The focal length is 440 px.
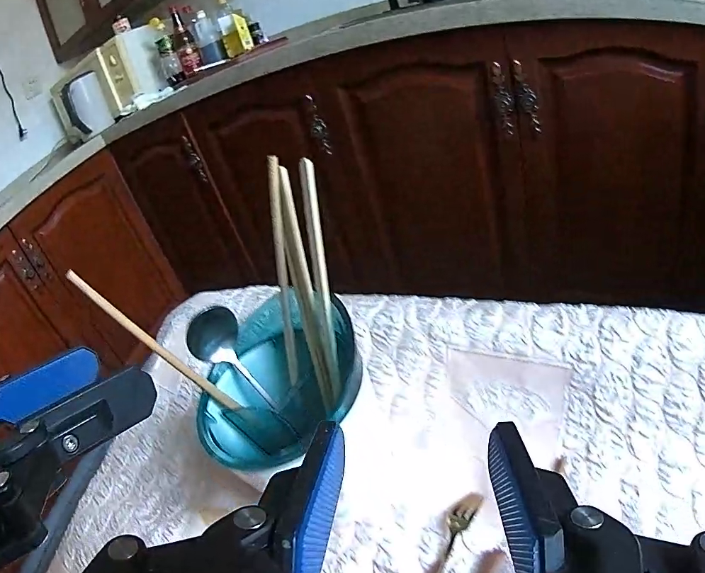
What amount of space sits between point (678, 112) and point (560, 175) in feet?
0.902

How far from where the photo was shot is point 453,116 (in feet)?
2.587

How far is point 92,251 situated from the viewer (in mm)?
1172

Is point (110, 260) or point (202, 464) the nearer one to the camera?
point (202, 464)

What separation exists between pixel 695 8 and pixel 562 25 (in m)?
0.245

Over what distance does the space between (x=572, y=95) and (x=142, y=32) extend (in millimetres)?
1354

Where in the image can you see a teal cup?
[236, 445]

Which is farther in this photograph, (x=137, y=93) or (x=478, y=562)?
(x=137, y=93)

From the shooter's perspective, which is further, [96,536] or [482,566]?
[96,536]

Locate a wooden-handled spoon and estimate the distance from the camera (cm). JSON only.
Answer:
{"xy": [171, 359], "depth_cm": 26.9}

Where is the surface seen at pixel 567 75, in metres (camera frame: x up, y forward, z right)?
(0.386, 0.643, 0.364)

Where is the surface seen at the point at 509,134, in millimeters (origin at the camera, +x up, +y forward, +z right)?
(297, 766, 291)

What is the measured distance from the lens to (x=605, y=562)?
5.4 centimetres

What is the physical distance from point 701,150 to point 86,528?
1.087 meters

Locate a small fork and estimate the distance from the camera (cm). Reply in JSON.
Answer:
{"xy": [441, 559], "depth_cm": 24.7}

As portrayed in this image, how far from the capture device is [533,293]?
986mm

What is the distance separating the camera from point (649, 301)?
33.55 inches

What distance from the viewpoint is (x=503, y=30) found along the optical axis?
640 millimetres

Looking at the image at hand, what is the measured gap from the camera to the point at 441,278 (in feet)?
3.497

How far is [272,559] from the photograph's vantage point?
0.215ft
